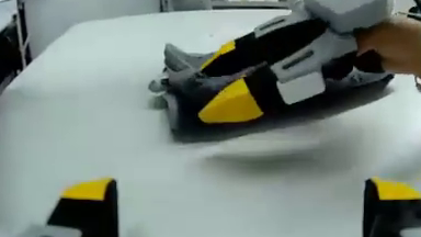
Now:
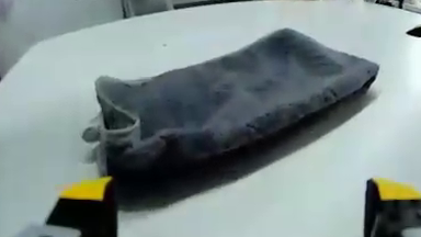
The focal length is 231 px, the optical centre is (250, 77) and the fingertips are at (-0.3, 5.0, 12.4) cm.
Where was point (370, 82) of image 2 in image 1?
[387, 79]
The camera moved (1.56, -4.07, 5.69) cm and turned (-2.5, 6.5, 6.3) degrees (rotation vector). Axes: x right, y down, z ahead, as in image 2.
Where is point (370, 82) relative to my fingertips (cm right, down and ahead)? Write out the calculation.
In image 1: (387, 79)
Lens distortion: too large to triangulate
Depth by eye ≈ 30.4 cm
Right of the camera ≈ 17.4 cm
Down from the camera ≈ 0.8 cm
Offset = (right, down, depth) − fingertips = (17.4, 0.8, 30.4) − (-0.3, 5.0, 12.4) = (17.7, -4.2, 18.0) cm
Between the fingers? no
